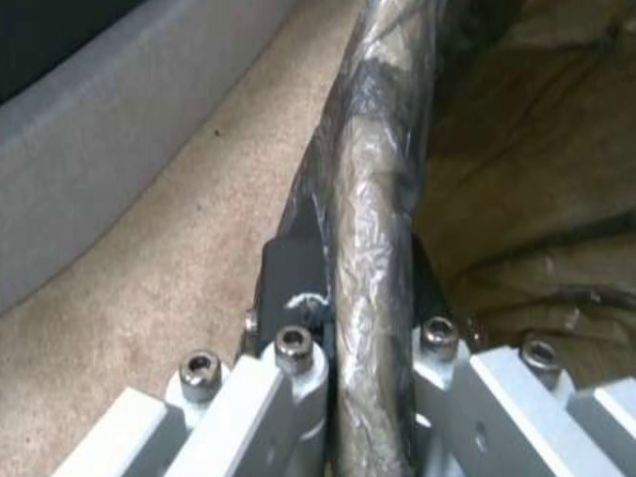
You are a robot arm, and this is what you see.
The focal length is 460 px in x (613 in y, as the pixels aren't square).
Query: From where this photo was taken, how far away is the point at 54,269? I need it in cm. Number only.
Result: 55
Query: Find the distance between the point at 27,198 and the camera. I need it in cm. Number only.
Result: 47
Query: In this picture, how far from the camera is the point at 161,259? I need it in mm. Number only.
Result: 587
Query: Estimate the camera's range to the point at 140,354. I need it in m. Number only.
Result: 0.52
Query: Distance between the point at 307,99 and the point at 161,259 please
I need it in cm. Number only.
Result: 32
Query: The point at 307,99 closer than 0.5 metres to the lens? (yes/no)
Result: No
